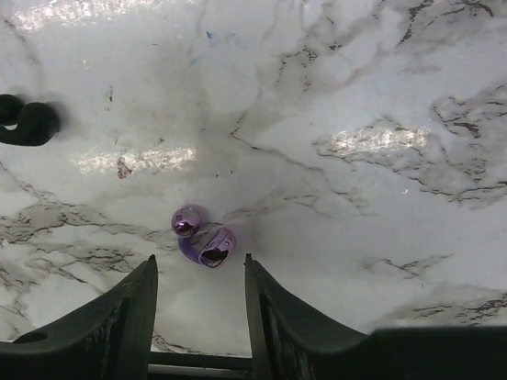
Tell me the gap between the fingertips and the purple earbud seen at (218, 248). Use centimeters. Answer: About 1.3 cm from the purple earbud seen at (218, 248).
